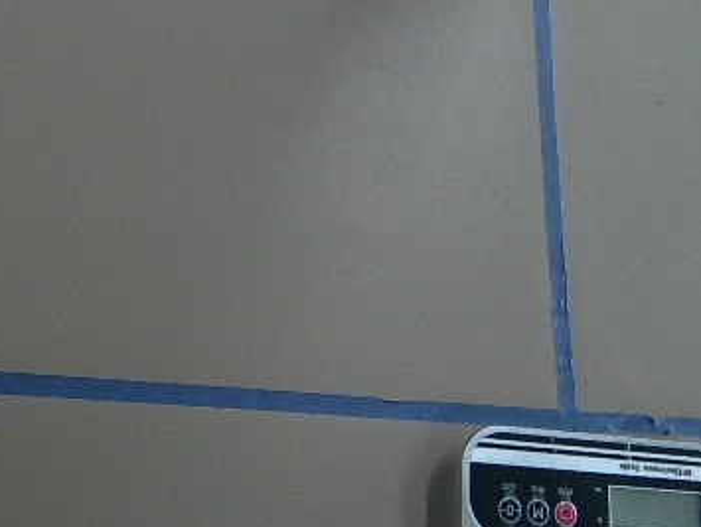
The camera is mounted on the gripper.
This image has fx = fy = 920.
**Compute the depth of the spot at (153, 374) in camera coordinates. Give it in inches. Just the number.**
16.6

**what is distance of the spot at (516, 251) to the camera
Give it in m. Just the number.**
0.504

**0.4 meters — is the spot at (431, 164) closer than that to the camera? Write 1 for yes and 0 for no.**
0

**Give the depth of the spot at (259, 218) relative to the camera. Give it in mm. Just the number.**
457

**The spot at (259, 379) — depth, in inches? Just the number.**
17.3

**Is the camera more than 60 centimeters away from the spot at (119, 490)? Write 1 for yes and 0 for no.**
0

